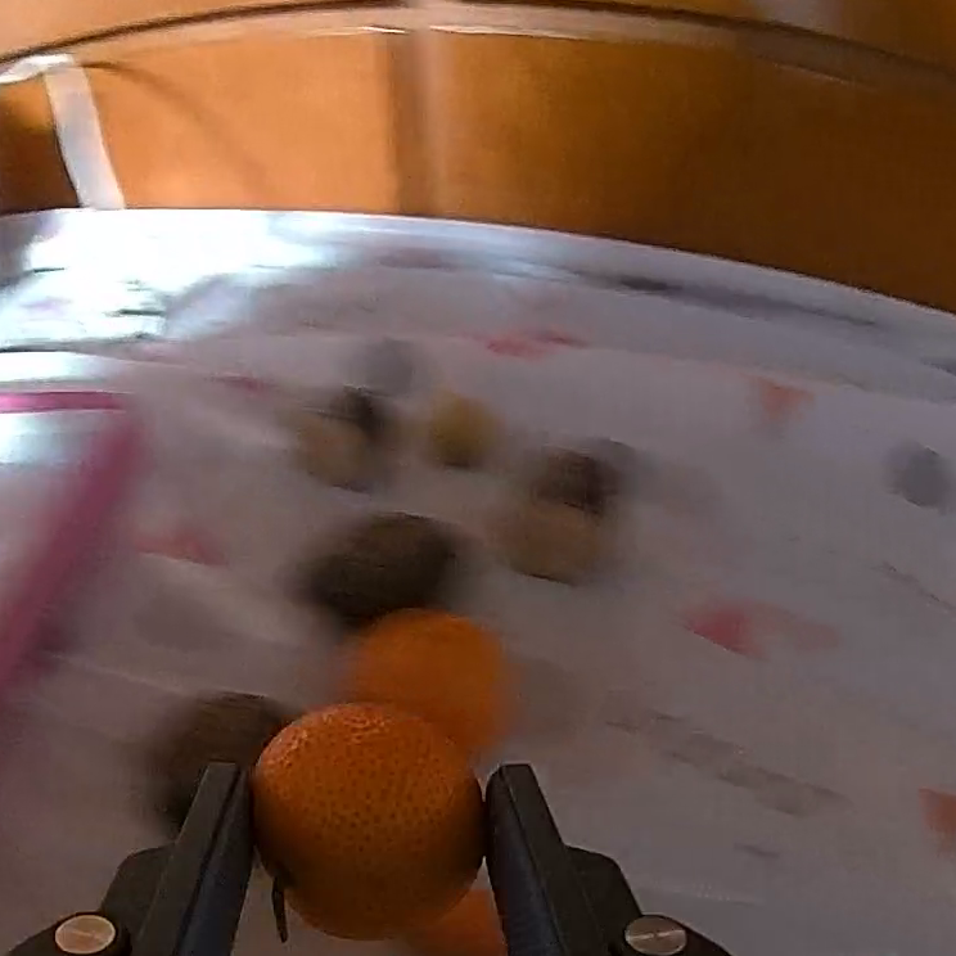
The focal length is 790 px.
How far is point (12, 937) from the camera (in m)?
0.164
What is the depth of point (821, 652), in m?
0.222
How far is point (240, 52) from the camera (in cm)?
39.8
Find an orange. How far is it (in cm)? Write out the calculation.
Location: (366, 803)
Edges: (270, 865), (468, 766)
Size in the image = √((468 − 270)² + (865 − 766)²) = 221 px
Physical size ≈ 3.3 cm
Depth = focal length × physical size ÷ size in the image = 790 × 3.3 ÷ 221 = 11.8 cm
